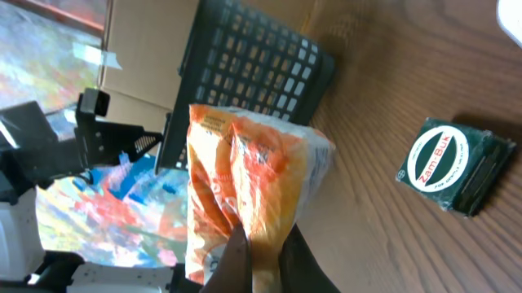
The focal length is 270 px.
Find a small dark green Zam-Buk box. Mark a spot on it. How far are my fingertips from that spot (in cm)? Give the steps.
Where the fingertips would meet: pixel (258, 242), depth ≈ 9.5 cm
Small dark green Zam-Buk box: pixel (457, 157), depth ≈ 19.4 cm
Ahead = object depth − fingertip depth = 19.4 − 9.5 = 9.9 cm
Right of the fingertips ≈ 14.8 cm
Down from the fingertips ≈ -2.6 cm
Distance = √(ahead² + right² + down²) = √(9.9² + 14.8² + (-2.6)²) = 18.0 cm
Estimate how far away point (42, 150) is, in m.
0.417
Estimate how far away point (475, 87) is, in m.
0.225
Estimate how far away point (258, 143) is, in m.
0.082
